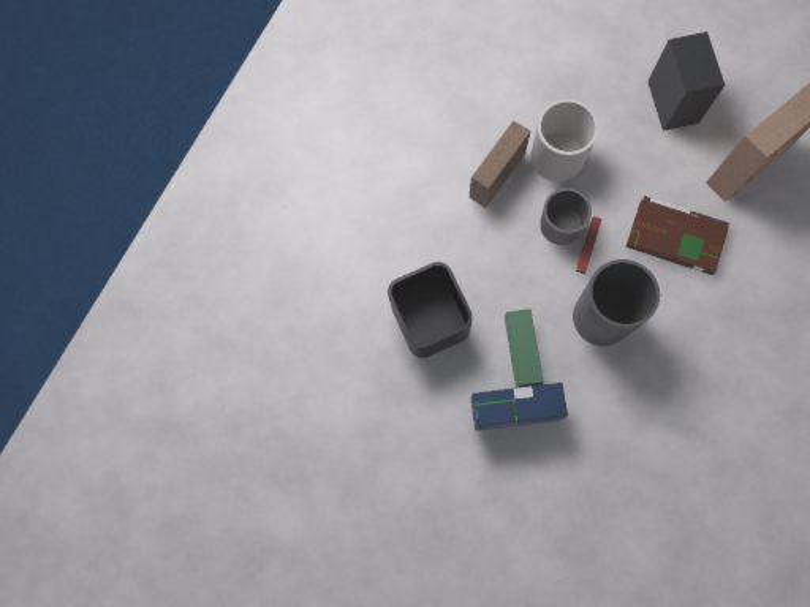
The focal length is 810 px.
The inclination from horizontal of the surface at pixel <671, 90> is 90°.
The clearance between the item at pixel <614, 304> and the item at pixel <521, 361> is 47 mm.
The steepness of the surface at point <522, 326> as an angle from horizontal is 0°.
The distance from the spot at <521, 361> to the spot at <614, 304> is 130 mm.
